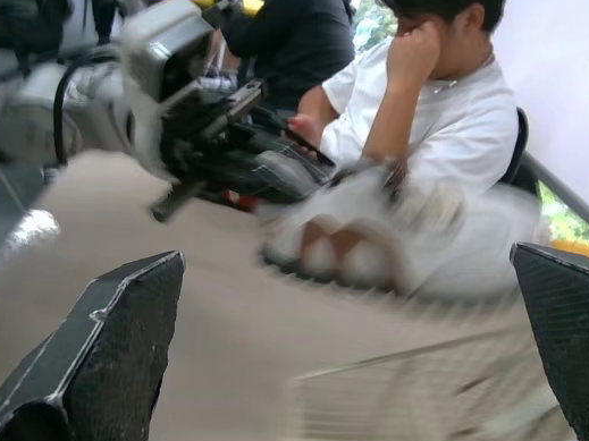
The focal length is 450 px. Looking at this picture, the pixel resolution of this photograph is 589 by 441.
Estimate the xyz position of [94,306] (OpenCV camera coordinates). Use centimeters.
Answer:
(-3.2, 1.4, 7.2)

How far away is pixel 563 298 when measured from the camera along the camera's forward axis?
0.080 m

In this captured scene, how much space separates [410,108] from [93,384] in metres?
0.793

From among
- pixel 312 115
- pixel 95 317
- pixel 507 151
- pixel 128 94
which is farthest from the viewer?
pixel 312 115

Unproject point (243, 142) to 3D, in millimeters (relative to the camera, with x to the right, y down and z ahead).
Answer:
(-31, -48, 276)

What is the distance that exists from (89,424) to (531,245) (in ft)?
0.293

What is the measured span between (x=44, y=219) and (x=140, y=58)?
12.01 inches

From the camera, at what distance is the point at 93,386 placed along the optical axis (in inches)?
2.52

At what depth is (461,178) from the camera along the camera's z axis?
0.763 m

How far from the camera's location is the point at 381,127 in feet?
2.567

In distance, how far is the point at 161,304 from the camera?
3.53 inches

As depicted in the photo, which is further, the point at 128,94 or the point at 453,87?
the point at 453,87

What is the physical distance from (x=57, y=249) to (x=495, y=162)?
2.213ft

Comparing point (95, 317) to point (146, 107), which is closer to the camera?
point (95, 317)

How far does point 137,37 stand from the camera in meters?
0.237

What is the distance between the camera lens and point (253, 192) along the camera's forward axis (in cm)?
25.8

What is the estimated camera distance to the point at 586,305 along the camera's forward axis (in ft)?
0.240

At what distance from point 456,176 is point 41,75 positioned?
0.637 m

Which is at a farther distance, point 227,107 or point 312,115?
point 312,115

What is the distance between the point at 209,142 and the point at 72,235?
269 millimetres

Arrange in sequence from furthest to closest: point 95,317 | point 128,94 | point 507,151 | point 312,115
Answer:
point 312,115
point 507,151
point 128,94
point 95,317

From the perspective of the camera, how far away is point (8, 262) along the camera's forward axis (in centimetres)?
41.1

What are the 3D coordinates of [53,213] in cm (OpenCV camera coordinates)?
(-25.8, -0.7, 48.5)
